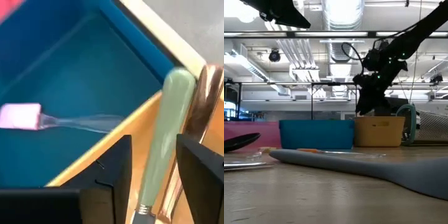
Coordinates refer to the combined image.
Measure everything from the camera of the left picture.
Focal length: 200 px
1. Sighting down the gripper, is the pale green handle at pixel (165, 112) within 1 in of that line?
Yes
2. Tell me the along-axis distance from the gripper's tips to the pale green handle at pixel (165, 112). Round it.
~2 cm
